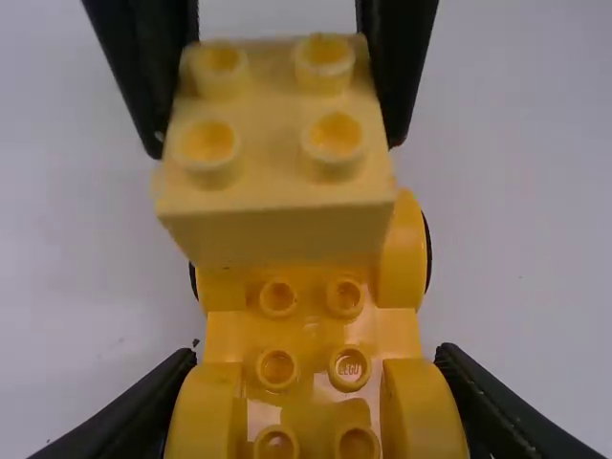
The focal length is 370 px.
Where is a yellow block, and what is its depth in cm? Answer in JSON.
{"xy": [274, 174], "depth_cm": 5.6}
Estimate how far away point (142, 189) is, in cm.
13.4
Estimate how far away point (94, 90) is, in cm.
15.9
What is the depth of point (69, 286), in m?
0.12
